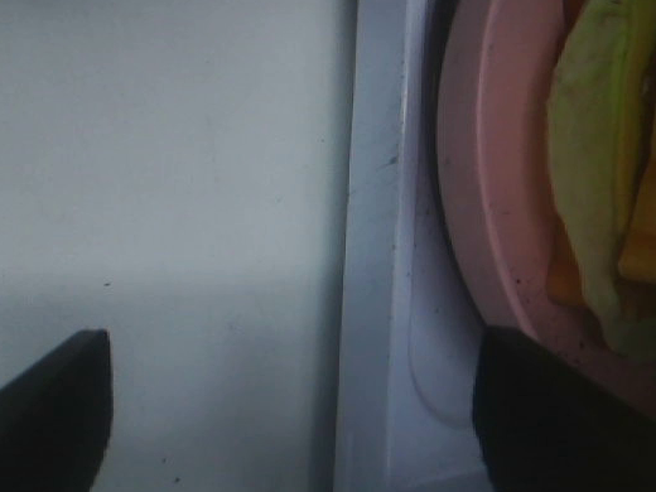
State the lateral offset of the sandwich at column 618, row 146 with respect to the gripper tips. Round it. Right 11 cm.
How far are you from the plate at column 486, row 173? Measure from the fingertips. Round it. About 8 cm.
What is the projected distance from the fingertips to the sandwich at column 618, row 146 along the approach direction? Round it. About 11 cm.
